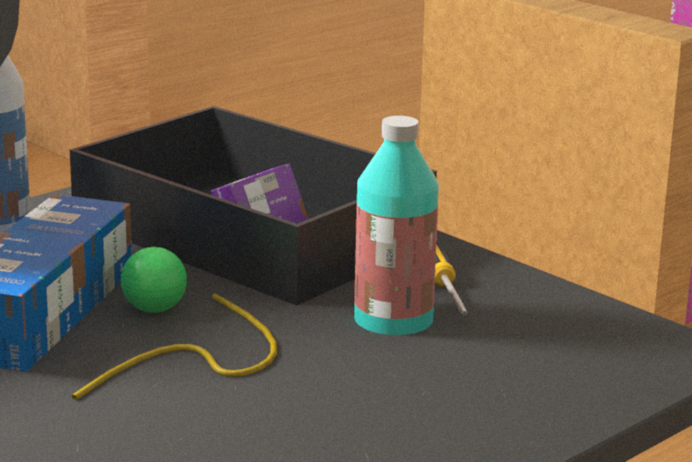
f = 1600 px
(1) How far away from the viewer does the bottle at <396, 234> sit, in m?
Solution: ~1.33 meters.
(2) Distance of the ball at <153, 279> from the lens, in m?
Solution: ~1.36 meters.
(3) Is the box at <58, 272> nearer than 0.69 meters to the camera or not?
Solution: No.
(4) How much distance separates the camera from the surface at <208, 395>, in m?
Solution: ~1.25 meters.
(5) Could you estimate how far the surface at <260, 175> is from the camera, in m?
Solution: ~1.51 meters.
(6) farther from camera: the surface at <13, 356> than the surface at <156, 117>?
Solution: No.
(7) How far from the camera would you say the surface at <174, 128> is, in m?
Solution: ~1.66 meters.
